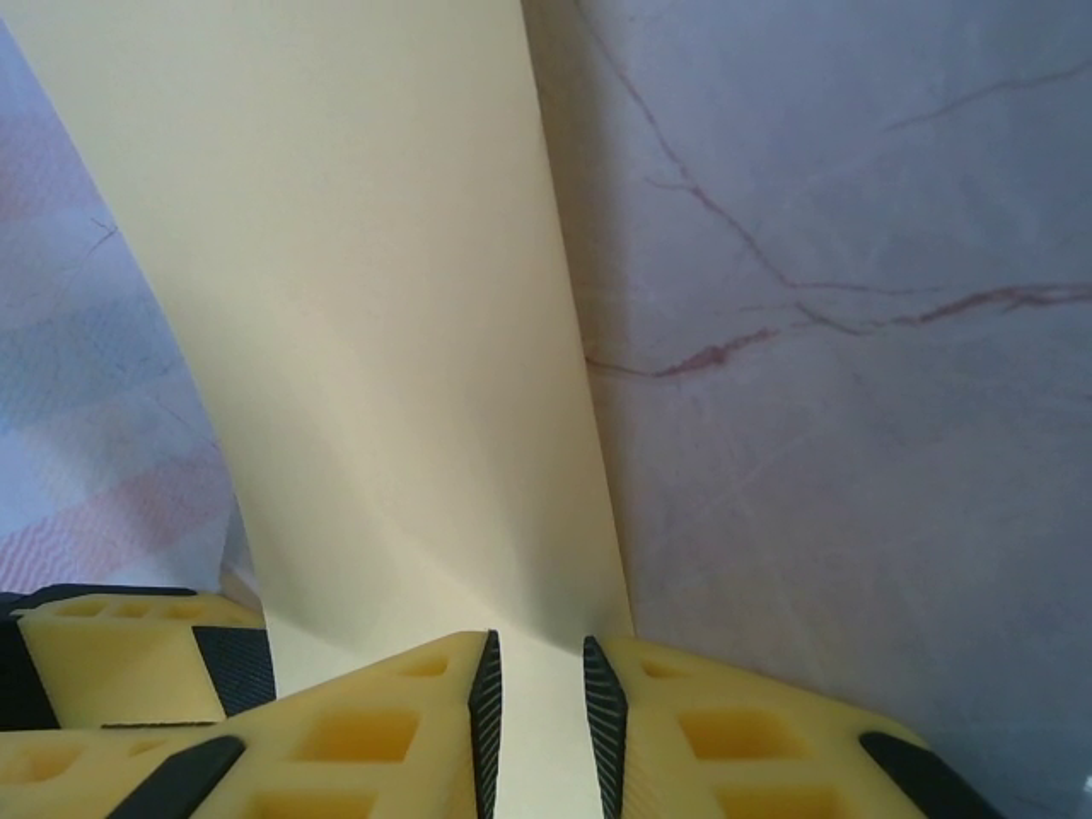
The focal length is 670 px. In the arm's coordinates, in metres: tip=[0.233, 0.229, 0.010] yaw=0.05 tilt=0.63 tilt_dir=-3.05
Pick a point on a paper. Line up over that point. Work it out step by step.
Paper: pixel (319, 174)
Going straight down, the gripper lands at: (563, 648)
Gap right in the picture ≈ -0.035 m
Gap up in the picture ≈ 0.062 m
Picture right, in the arm's axes = (cos(yaw), sin(yaw)) = (cos(0.05), sin(0.05)) = (0.999, 0.050)
Picture up, in the arm's axes = (-sin(yaw), cos(yaw)) = (-0.050, 0.999)
Move = gap right · picture right + gap up · picture up = -0.035 · (0.999, 0.050) + 0.062 · (-0.050, 0.999) = (-0.038, 0.060) m
New position = tip + move = (0.233, 0.229) + (-0.038, 0.060) = (0.195, 0.289) m
Length of the move = √((-0.038)² + 0.060²) = 0.071 m
Already lined up (within 0.02 m)? 0.071 ≥ 0.02, so no
